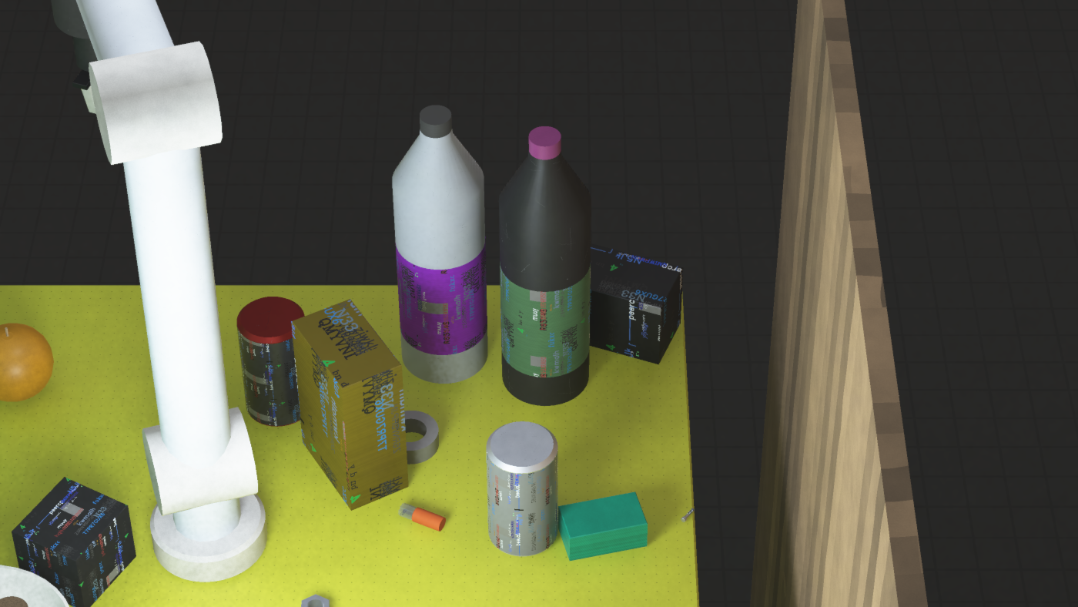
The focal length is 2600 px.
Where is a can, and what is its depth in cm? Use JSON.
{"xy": [522, 488], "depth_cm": 237.8}
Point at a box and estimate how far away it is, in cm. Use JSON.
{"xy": [76, 541], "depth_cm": 236.6}
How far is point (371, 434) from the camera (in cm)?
243.7
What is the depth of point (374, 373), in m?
2.392
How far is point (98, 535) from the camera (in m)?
2.371
